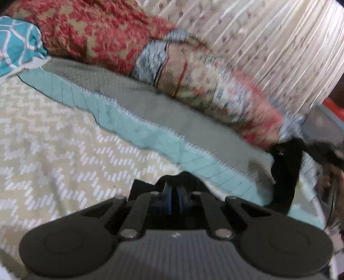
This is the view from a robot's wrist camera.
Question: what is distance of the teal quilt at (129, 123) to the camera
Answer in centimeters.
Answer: 30.9 cm

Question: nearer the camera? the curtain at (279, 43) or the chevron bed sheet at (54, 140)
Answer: the chevron bed sheet

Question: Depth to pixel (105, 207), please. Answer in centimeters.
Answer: 7.8 cm

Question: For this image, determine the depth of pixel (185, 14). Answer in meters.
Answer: 0.771 m

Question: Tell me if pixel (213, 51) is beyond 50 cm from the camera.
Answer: yes

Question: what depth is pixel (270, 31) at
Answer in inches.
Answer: 30.4 in

